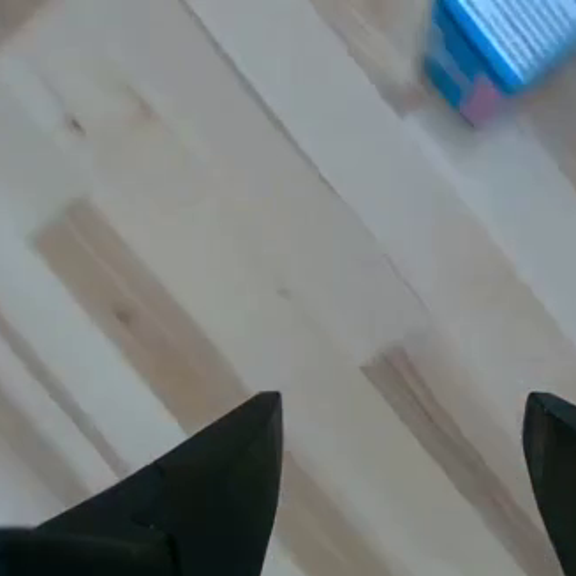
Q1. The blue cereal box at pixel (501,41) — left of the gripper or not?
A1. No

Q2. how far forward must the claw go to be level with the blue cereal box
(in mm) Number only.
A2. 115

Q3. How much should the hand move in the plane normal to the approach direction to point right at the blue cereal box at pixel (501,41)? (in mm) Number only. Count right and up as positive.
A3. (39, 77)

